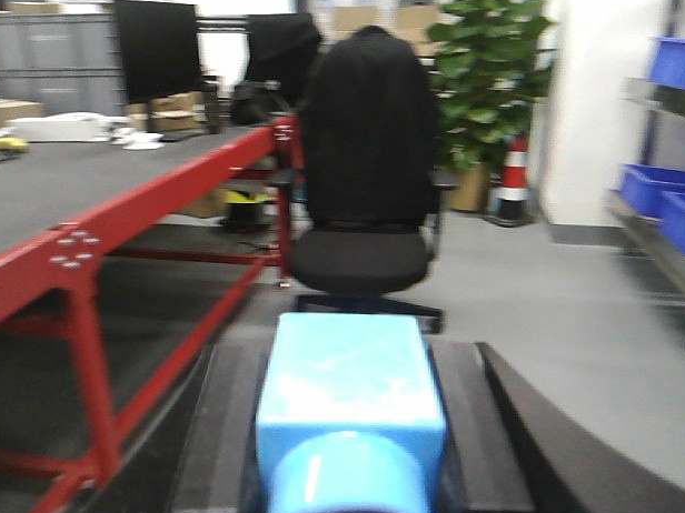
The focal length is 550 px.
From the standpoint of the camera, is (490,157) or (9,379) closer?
(9,379)

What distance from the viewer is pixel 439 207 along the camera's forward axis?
1.888 meters

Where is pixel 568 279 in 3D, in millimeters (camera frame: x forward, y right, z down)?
(2481, 1012, 101)

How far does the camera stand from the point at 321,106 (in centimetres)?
201.5

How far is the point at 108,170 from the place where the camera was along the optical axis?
155.0cm

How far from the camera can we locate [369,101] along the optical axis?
1.987m

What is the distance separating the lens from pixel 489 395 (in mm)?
95

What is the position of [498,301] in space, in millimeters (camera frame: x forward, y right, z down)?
(2295, 647, 186)

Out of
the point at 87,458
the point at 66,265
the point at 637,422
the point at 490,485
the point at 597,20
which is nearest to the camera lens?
the point at 490,485

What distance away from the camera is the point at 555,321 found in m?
2.145

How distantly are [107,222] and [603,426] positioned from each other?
1.446m

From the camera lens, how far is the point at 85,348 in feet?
3.980

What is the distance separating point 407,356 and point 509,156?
3168 millimetres

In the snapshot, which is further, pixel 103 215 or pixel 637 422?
pixel 637 422

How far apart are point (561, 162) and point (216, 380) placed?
9.572ft

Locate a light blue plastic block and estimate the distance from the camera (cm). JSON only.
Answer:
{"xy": [349, 392], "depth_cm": 9.0}

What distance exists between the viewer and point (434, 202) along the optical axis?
189.9 cm

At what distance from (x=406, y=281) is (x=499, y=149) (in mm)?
1698
